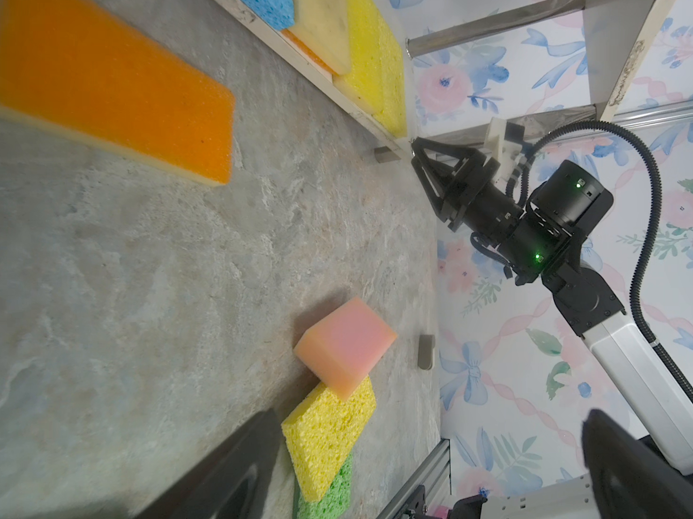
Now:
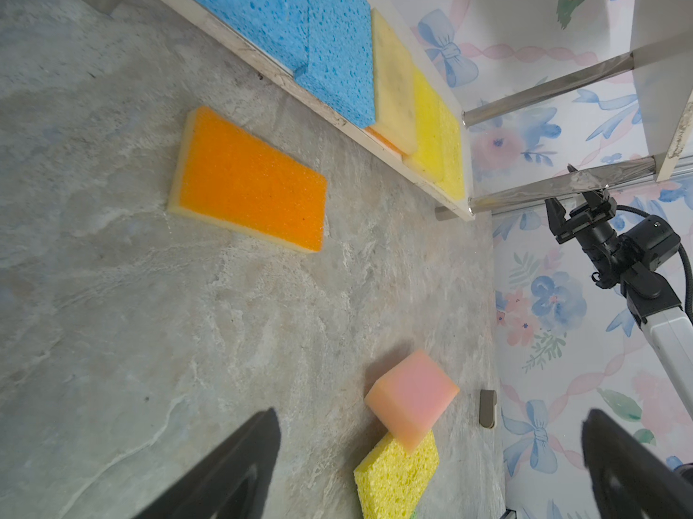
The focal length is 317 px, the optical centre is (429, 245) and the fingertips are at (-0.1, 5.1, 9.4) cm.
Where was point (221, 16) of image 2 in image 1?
out of view
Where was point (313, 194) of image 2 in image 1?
[215, 111]
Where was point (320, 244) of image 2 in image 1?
[229, 175]
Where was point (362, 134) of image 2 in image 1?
[279, 38]
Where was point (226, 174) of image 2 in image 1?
[71, 64]
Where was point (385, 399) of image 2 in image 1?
[317, 349]
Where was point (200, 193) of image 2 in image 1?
[26, 85]
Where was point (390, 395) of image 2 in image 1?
[322, 346]
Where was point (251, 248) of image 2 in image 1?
[128, 174]
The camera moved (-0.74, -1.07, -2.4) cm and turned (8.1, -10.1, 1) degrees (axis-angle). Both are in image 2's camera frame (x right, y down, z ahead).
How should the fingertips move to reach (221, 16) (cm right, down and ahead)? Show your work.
In image 1: out of view, so can't triangulate
Depth by eye ≈ 17.7 cm
Right of the camera ≈ -11.6 cm
Down from the camera ≈ -12.0 cm
Offset = (right, down, depth) − fingertips = (-11.6, -12.0, 17.7) − (-0.1, 5.1, 9.4) = (-11.5, -17.1, 8.3) cm
Between the fingers? no
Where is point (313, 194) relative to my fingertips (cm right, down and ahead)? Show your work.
In image 1: (215, 111)
Lens distortion: small, but non-square pixels can throw off triangulation
Depth by eye ≈ 29.2 cm
Right of the camera ≈ -10.7 cm
Down from the camera ≈ -4.4 cm
Offset = (right, down, depth) − fingertips = (-10.7, -4.4, 29.2) − (-0.1, 5.1, 9.4) = (-10.6, -9.5, 19.8) cm
Between the fingers? no
